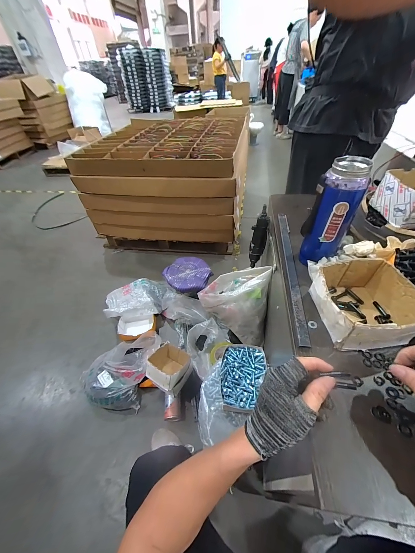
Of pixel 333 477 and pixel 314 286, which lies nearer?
pixel 333 477

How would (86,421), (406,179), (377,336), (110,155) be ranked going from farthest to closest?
1. (110,155)
2. (86,421)
3. (406,179)
4. (377,336)

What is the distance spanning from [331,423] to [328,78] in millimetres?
925

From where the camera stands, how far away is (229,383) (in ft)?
1.98

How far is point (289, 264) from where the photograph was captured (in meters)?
0.51

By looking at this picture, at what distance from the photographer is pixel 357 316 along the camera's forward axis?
40.2cm

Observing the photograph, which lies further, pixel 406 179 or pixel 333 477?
pixel 406 179

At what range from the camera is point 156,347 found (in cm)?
85.4

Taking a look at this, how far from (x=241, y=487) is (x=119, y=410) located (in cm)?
50.7

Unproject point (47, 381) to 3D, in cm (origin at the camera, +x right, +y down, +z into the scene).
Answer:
(-68.2, 44.7, 90.0)

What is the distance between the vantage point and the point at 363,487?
24.6cm

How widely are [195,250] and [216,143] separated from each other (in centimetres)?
72.4

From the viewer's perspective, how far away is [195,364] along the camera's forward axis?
902 mm

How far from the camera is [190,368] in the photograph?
2.873 ft

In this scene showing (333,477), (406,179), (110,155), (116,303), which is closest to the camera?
(333,477)

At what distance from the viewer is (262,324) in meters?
0.74

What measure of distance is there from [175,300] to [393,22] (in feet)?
3.83

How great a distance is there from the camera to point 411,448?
0.27 meters

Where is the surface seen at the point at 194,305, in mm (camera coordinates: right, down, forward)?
(-66, 153, 1121)

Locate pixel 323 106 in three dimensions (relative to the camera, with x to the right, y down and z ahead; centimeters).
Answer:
(37.5, -55.0, 68.3)

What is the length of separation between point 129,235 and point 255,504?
1.59 m

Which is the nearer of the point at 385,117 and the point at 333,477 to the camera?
the point at 333,477

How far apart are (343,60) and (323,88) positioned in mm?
73
